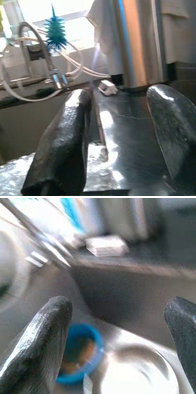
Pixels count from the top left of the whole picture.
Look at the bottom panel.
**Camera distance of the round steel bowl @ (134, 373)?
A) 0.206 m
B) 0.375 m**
B)

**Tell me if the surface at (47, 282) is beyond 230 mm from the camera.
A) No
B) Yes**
B)

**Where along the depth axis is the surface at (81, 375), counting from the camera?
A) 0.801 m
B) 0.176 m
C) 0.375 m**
C)

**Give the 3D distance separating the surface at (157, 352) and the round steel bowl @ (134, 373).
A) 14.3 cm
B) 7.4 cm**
B)

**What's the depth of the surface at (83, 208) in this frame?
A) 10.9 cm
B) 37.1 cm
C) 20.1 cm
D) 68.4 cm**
B)

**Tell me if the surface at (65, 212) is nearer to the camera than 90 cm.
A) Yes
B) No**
A)

